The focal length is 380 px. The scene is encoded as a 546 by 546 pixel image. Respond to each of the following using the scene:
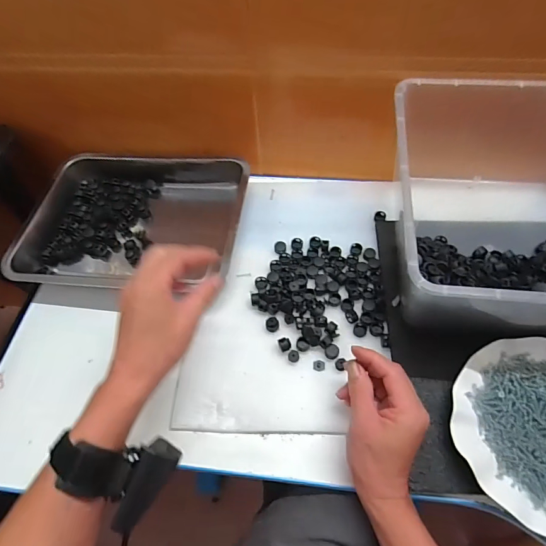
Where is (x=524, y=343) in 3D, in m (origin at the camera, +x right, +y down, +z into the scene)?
(0.279, 0.078, 0.424)

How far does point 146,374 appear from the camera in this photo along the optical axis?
0.32m

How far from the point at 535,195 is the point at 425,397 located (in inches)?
14.19

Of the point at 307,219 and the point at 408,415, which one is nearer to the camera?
the point at 408,415

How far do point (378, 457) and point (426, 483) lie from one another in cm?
8.7

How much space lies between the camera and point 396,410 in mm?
343

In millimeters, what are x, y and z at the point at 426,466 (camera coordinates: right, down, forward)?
(155, 196, 387)

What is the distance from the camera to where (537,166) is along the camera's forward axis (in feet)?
1.79

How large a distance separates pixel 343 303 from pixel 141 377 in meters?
0.27

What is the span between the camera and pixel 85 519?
294 mm

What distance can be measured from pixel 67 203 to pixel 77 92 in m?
0.17

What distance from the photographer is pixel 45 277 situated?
54.2cm

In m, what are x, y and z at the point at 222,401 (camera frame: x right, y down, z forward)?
(-0.059, 0.149, 0.440)

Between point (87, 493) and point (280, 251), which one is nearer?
point (87, 493)

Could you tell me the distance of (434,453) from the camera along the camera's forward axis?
0.39m

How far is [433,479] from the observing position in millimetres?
384

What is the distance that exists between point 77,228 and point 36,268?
0.264 feet

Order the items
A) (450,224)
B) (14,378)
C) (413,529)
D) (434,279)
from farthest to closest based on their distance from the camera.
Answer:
(450,224) → (14,378) → (434,279) → (413,529)

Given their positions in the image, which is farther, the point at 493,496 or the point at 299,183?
the point at 299,183

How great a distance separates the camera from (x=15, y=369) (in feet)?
1.60

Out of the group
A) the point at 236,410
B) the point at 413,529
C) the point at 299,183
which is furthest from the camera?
the point at 299,183

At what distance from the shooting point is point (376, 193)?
22.81 inches

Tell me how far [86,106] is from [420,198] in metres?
0.54
